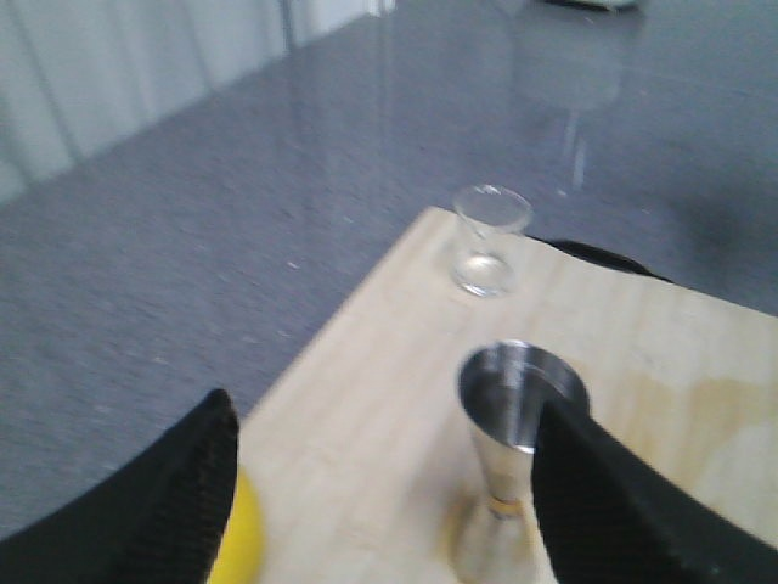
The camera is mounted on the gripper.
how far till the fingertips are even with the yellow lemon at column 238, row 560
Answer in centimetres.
I'd say 8.3 cm.
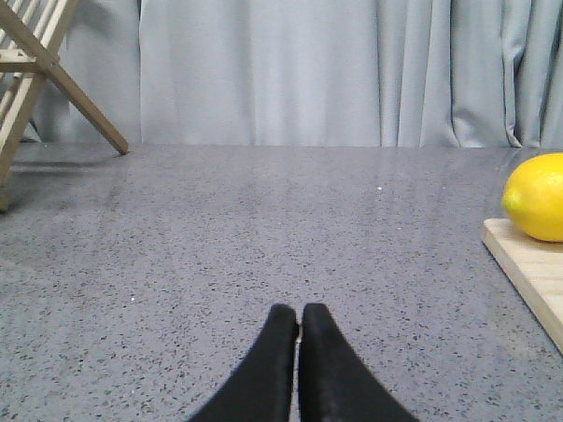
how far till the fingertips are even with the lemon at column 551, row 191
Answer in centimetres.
I'd say 19.8 cm.
